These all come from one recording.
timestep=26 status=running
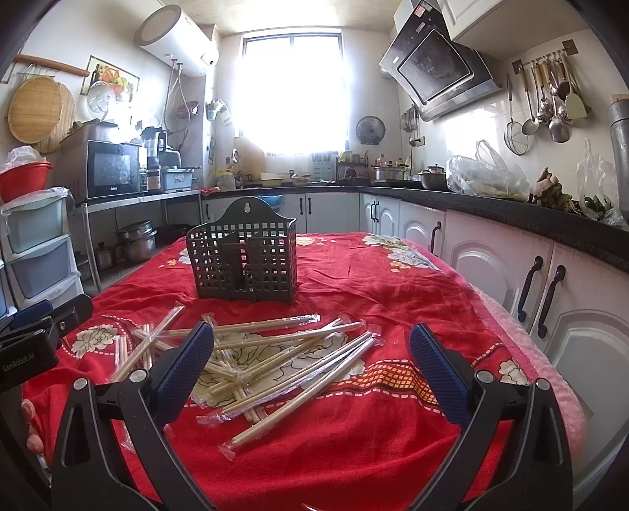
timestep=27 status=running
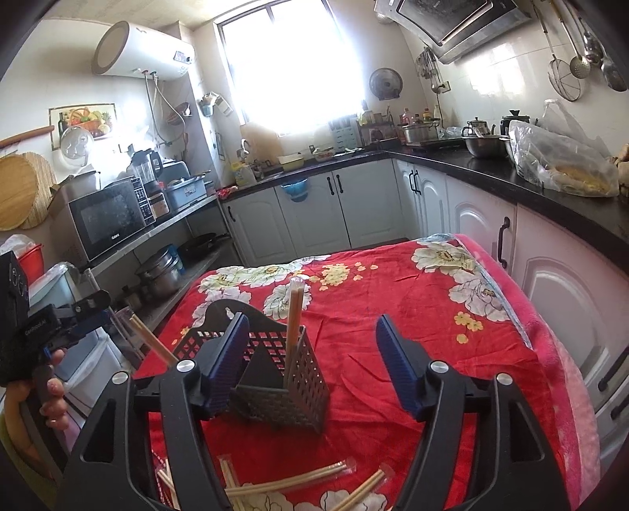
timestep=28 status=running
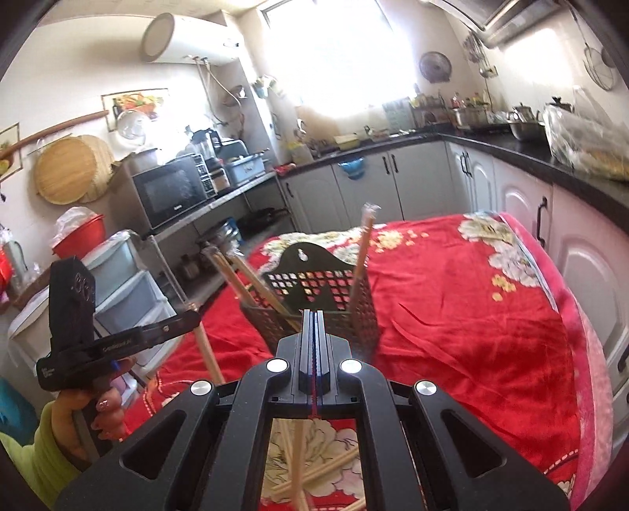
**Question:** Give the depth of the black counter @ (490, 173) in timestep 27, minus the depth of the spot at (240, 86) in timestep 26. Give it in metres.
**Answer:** -1.59 m

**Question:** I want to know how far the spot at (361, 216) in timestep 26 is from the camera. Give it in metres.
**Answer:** Approx. 1.74 m

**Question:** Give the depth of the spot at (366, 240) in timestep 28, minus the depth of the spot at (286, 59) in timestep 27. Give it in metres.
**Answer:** -1.41 m

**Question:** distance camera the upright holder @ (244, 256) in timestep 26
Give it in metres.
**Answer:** Approx. 0.37 m

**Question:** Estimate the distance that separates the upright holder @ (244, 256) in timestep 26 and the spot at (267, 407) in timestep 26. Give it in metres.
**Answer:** Approx. 0.24 m

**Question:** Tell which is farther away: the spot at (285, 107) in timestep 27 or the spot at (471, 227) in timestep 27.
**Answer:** The spot at (285, 107) in timestep 27

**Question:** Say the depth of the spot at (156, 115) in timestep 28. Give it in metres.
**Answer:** Approx. 1.16 m

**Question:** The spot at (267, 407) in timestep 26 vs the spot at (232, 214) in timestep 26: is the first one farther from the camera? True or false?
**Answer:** False

